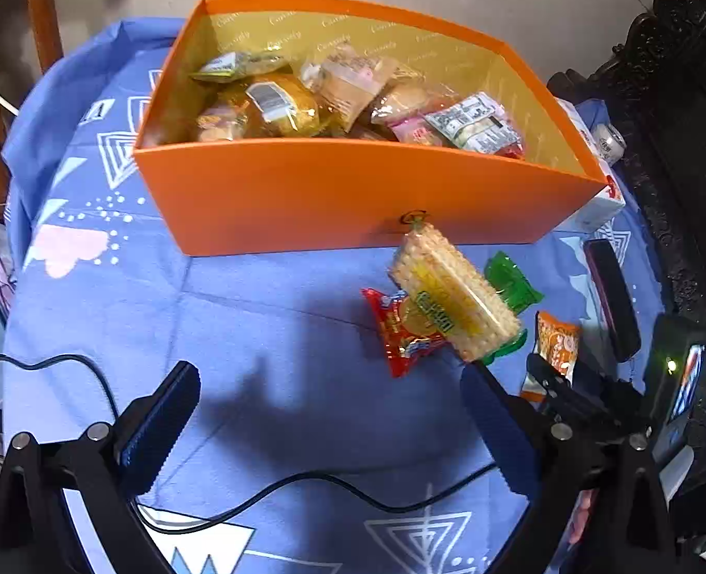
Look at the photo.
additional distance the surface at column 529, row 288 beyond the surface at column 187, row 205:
0.084 m
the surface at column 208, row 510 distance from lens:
0.158 m
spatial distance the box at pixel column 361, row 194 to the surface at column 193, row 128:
0.137 m
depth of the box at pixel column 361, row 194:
0.174 m
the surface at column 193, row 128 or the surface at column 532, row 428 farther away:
the surface at column 193, row 128
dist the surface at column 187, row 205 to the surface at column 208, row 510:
0.195 m
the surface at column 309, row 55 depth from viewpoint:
0.266 m
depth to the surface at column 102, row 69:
0.236 m
